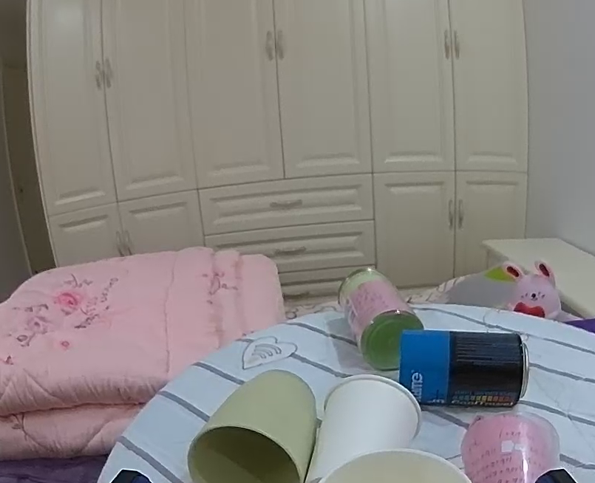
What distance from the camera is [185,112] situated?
1952 mm

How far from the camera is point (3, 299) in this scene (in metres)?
2.83

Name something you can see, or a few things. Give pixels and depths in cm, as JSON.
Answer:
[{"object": "blue-and-black can", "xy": [460, 369], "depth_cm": 34.0}, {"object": "jar", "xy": [377, 320], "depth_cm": 41.6}, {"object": "green cup", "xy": [250, 445], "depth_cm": 32.1}, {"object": "pink quilt", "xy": [91, 358], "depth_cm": 84.1}]

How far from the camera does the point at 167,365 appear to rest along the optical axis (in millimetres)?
853

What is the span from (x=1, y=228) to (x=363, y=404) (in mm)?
3517

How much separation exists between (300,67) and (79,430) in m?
1.67

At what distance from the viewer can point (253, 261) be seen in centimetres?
162.6

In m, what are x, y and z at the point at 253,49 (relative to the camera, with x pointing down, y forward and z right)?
(-0.859, 1.898, -0.203)

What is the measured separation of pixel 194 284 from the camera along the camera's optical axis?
4.230 feet

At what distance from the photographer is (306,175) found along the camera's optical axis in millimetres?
2038

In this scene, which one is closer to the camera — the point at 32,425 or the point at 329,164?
the point at 32,425

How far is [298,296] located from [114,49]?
147.9 centimetres

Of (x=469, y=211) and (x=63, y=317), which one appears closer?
(x=63, y=317)

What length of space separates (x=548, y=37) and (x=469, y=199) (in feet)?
2.94

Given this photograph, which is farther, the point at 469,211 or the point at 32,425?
the point at 469,211

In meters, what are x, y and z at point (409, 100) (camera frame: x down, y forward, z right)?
(-0.661, 1.971, 0.484)

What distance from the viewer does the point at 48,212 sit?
2011 mm

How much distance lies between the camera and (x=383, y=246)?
2.12m
